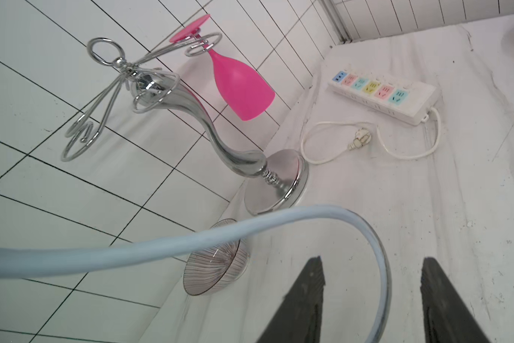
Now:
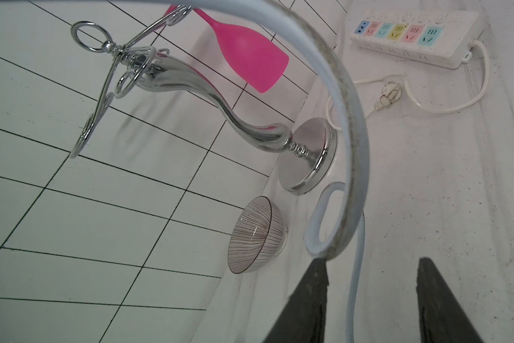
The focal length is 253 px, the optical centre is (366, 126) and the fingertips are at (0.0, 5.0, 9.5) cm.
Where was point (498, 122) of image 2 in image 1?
[445, 171]
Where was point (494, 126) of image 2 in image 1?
[442, 173]
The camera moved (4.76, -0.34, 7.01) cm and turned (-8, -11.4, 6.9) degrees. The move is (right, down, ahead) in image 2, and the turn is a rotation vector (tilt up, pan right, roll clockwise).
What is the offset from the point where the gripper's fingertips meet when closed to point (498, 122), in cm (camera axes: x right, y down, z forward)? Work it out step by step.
Same point in image 1: (445, 171)
Lens distortion: small
With the camera's turn undone = (445, 171) rotated by (8, 11.4, -6.9) degrees = (506, 124)
Shift in x = 506 - 498 = 8 px, too small to triangulate
Estimated depth ~ 29.1 cm
Right of the camera = (x - centre x) * depth / focal length = (498 - 366) * 29.1 / 253 = 15.2 cm
Down from the camera = (y - centre y) * depth / focal length = (122 - 126) * 29.1 / 253 = -0.5 cm
Offset = (right, down, depth) - fingertips = (15.2, -0.5, 29.1) - (0.0, 5.0, 9.5) = (15.2, -5.5, 19.6) cm
Between the fingers? no
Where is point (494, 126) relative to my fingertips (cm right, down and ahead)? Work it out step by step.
Same point in image 1: (442, 173)
Lens distortion: small
With the camera's turn undone = (442, 173) rotated by (8, 11.4, -6.9) degrees = (503, 126)
Shift in x = 503 - 494 = 9 px, too small to triangulate
Estimated depth ~ 29.2 cm
Right of the camera = (x - centre x) * depth / focal length = (494 - 366) * 29.2 / 253 = 14.8 cm
Down from the camera = (y - centre y) * depth / focal length = (126 - 126) * 29.2 / 253 = 0.0 cm
Offset = (right, down, depth) - fingertips = (14.8, 0.0, 29.2) - (0.0, 5.0, 9.5) = (14.8, -5.0, 19.7) cm
Between the fingers? no
